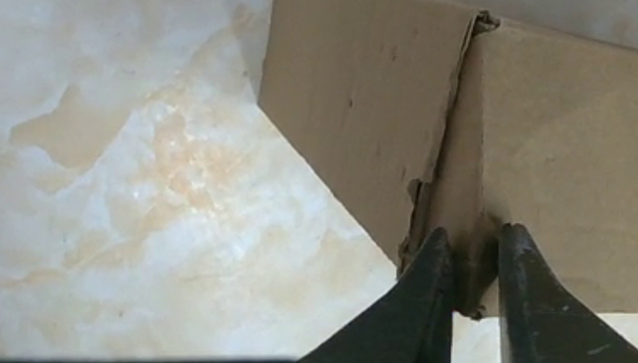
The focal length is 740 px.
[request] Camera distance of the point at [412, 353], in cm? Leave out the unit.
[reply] 8.5
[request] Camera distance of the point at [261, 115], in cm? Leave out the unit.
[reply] 32.8
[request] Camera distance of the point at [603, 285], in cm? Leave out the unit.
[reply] 16.1
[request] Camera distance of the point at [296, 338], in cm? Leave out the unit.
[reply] 36.7
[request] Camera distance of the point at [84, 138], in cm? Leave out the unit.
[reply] 31.4
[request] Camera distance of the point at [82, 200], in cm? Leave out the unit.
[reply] 32.2
